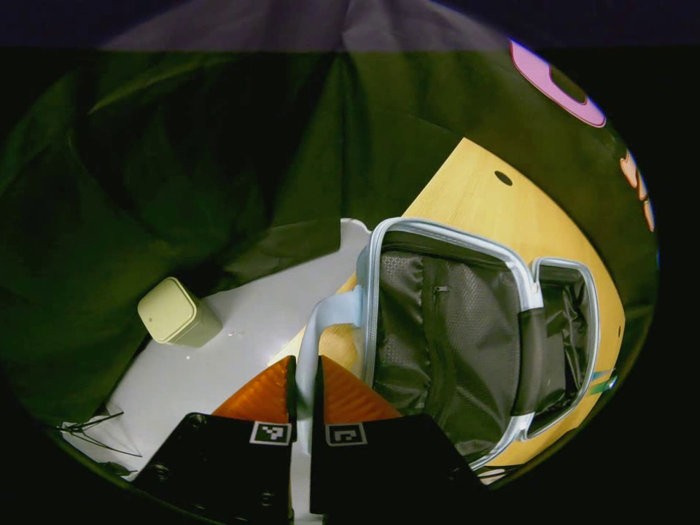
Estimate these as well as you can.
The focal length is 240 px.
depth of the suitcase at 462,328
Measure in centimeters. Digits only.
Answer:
21.6
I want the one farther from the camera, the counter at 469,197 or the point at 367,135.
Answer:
point at 367,135
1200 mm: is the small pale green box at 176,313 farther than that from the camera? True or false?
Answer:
false
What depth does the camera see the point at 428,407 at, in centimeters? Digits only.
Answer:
17.9
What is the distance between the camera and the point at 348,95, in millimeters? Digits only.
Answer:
552
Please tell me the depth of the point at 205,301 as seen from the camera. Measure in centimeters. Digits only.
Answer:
85.4
